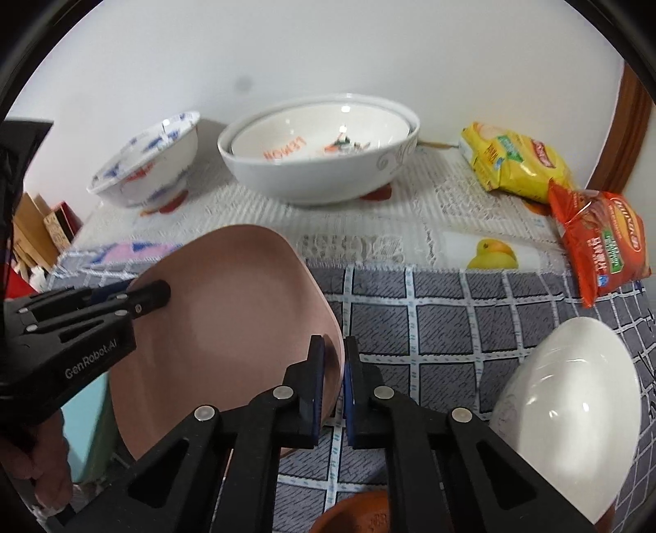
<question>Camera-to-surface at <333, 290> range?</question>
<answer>169 millimeters.</answer>
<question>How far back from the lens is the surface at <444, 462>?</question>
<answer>54 millimeters.</answer>
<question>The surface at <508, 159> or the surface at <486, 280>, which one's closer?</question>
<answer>The surface at <486, 280>.</answer>
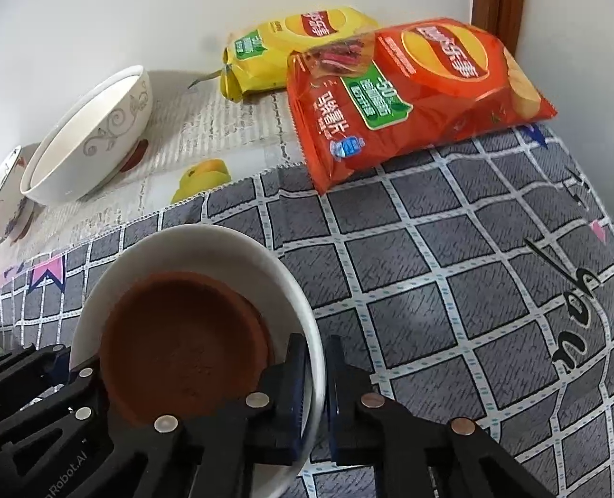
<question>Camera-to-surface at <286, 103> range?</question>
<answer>244 millimeters.</answer>
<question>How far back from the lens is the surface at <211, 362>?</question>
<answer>114 millimeters.</answer>
